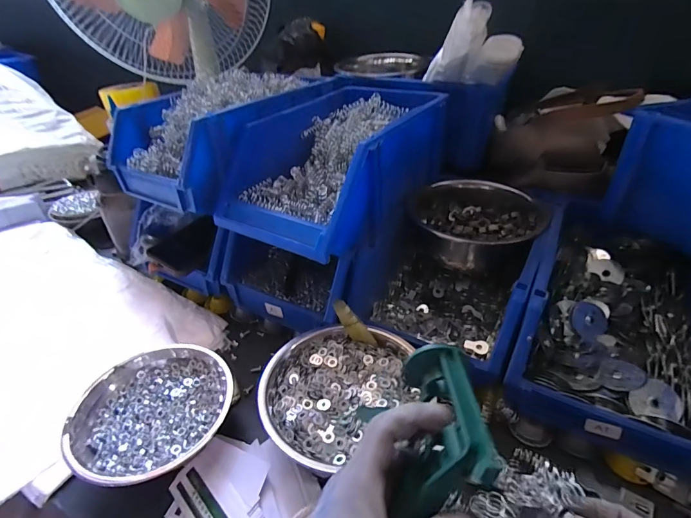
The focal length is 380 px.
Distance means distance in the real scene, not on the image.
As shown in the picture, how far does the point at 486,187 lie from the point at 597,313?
0.241 m

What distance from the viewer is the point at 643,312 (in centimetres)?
51.5

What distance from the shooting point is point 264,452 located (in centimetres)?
40.7

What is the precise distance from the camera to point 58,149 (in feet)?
3.086

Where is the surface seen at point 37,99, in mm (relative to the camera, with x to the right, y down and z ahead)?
(-834, -433, 1030)

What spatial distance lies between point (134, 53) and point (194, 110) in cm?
45.9

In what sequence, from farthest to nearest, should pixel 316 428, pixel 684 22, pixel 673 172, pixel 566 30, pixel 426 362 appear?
pixel 566 30 → pixel 684 22 → pixel 673 172 → pixel 316 428 → pixel 426 362

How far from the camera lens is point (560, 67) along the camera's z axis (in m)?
0.778

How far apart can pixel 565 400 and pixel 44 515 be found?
0.627m

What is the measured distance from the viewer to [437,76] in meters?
0.623

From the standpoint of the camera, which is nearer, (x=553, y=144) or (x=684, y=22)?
(x=553, y=144)

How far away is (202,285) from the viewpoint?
592 millimetres

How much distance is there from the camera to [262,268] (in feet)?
2.046

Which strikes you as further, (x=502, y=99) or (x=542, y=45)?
(x=542, y=45)

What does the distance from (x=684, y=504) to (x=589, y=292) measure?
0.267 meters

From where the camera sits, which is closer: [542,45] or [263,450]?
[263,450]

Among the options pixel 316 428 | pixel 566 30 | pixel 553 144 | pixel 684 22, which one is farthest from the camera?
pixel 566 30

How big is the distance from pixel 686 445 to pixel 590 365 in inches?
4.11

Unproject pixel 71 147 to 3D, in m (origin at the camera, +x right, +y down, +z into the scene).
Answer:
(-0.696, -0.284, 0.967)

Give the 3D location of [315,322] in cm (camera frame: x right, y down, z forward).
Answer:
(-4.0, 8.5, 50.5)

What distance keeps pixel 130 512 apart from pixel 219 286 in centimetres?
30.1

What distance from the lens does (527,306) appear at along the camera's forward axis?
0.409 metres

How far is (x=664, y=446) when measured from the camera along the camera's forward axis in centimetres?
36.1
